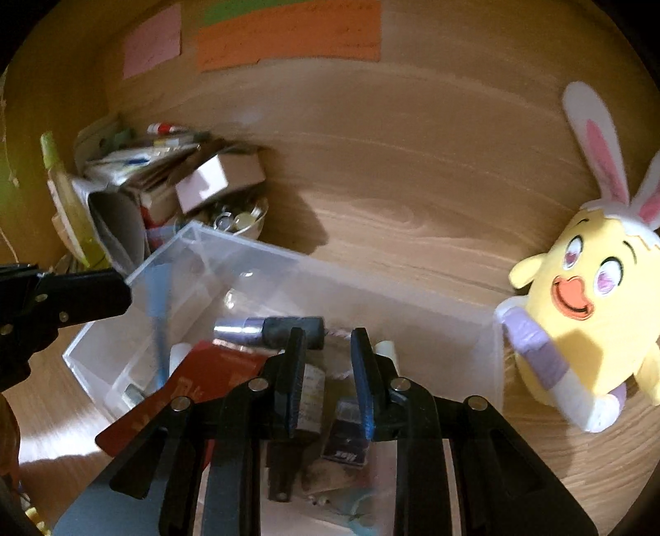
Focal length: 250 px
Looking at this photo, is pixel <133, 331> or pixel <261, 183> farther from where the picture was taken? Farther: pixel <261, 183>
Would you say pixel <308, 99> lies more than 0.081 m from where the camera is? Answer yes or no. Yes
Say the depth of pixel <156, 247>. Close to 0.257 m.
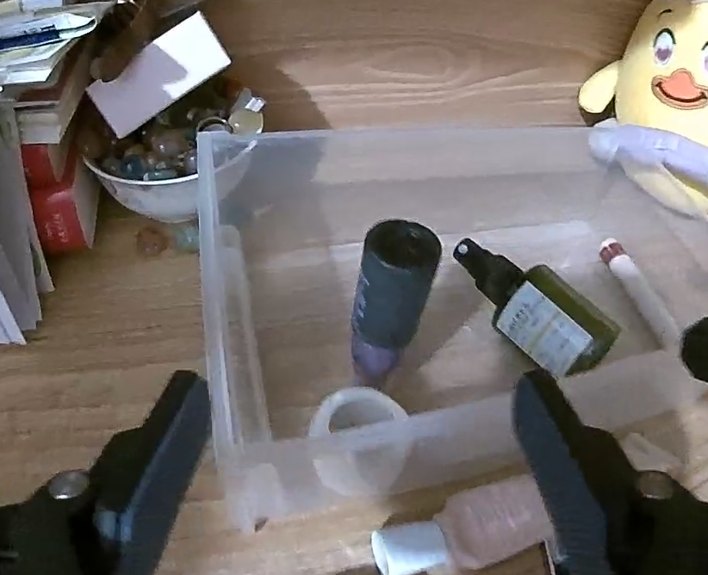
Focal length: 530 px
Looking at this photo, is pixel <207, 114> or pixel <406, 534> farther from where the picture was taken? Farther: pixel <207, 114>
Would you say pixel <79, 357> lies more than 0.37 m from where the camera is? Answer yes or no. No
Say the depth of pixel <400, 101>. Close to 0.377 m.
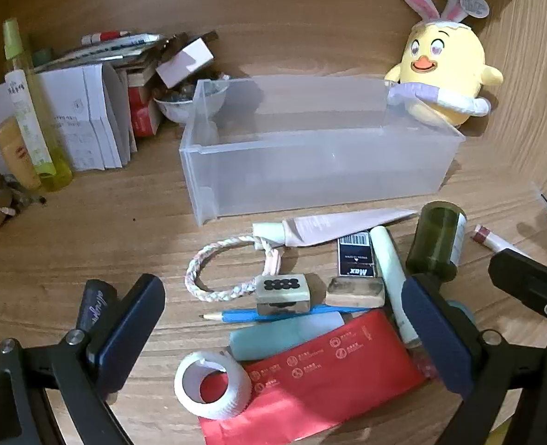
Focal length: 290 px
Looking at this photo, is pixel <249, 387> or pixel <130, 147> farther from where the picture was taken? Farther: pixel <130, 147>
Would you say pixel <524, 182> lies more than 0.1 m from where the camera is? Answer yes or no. Yes
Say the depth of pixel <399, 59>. Close to 0.416 m.
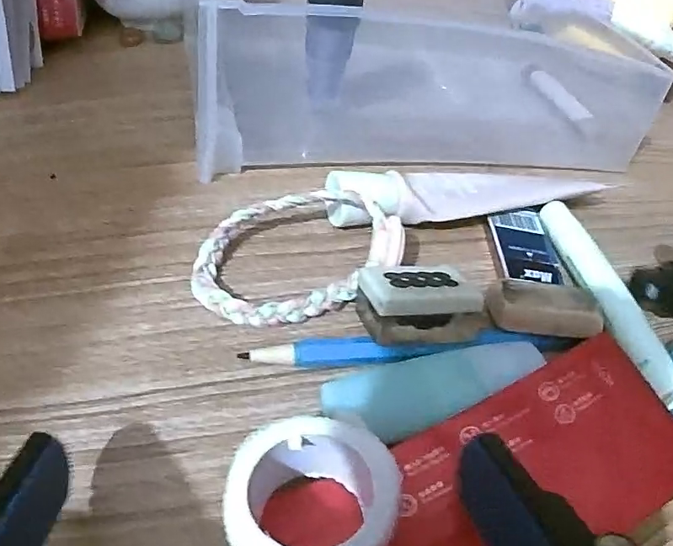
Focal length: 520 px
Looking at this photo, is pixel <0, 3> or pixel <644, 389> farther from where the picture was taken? Farther: pixel <0, 3>
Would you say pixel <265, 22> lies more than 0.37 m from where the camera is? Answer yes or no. No
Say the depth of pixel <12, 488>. Close to 0.074 m.
